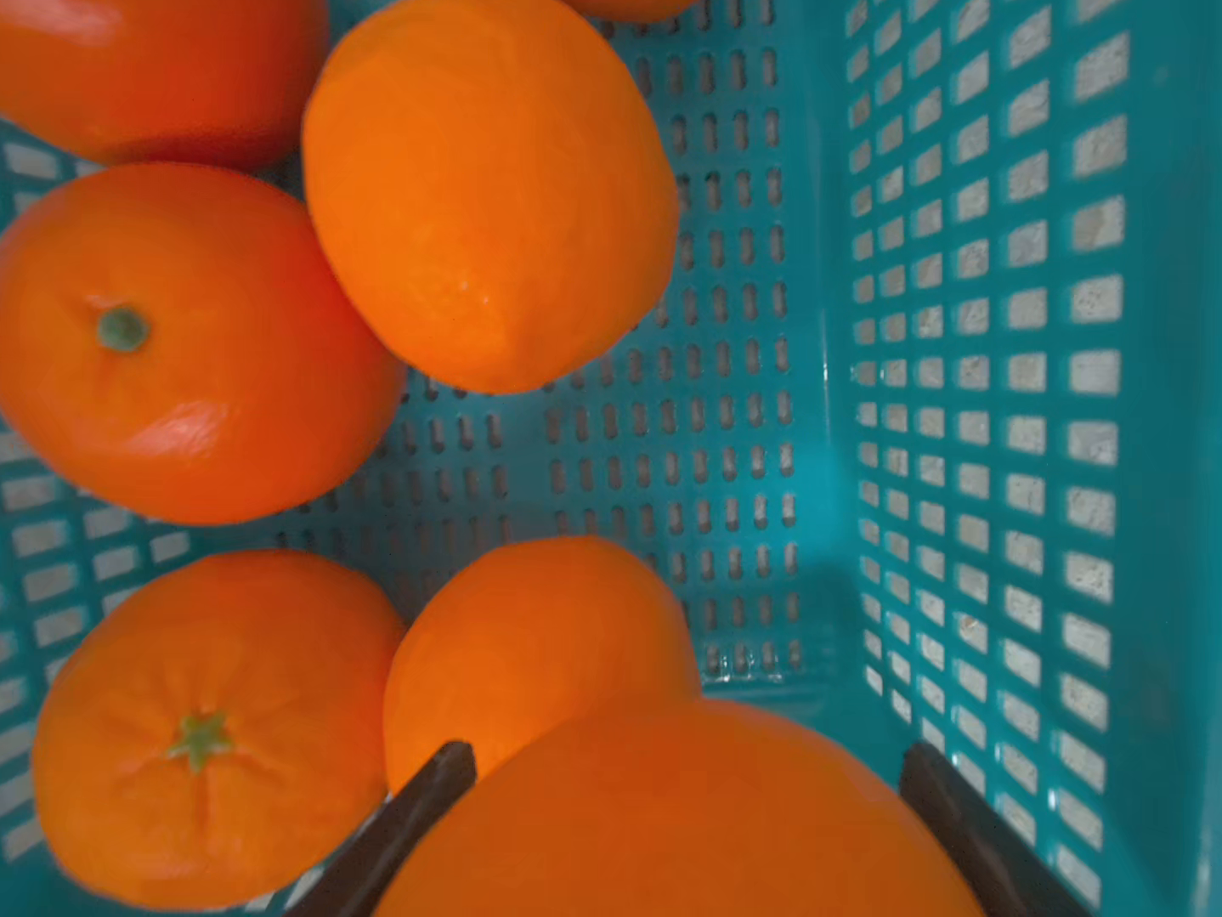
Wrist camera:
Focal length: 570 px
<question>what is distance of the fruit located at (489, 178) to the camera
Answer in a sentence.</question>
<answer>From where the picture was taken, the fruit located at (489, 178) is about 4.1 inches away.</answer>
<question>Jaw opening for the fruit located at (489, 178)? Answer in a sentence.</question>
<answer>The fruit located at (489, 178) measures 2.8 inches across.</answer>
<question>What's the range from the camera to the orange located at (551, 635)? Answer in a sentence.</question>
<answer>From the viewpoint of this photo, the orange located at (551, 635) is 5.1 inches away.</answer>
